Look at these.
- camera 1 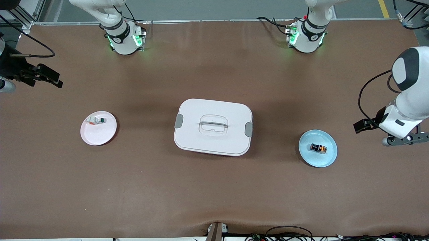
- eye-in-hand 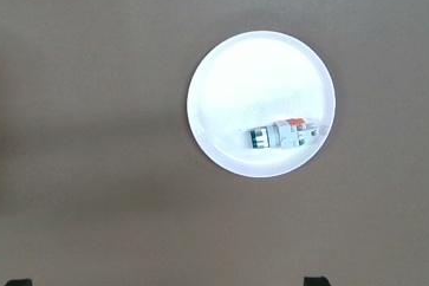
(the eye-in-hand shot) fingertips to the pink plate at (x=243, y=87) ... right by 7.3 cm, up by 5.0 cm, forward by 42.9 cm
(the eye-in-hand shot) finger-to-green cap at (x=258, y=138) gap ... 41.6 cm
